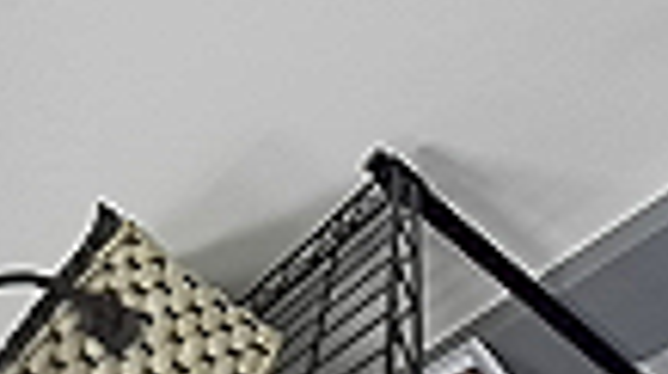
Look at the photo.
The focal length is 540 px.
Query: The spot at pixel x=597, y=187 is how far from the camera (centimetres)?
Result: That's 56.1cm.
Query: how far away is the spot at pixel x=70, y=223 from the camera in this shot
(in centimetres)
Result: About 63.9cm from the camera.
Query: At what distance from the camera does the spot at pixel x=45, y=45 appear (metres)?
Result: Approximately 0.516m.
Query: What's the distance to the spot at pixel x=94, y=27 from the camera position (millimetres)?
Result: Maybe 497mm.
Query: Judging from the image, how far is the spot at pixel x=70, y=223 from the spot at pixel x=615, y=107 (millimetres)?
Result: They're about 612mm apart.
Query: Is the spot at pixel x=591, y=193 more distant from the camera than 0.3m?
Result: Yep.
